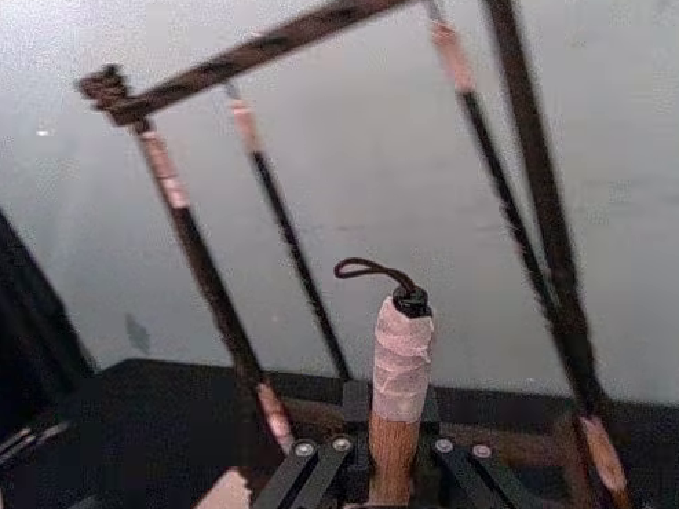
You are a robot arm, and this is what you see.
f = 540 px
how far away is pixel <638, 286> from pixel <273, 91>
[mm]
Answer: About 334 mm.
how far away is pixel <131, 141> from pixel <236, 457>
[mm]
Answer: About 367 mm.
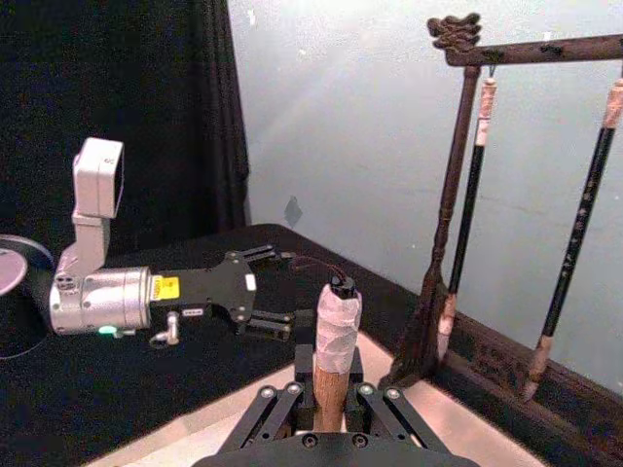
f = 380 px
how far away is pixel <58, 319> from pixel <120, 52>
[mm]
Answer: About 692 mm.
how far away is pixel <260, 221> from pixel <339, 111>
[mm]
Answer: About 415 mm.
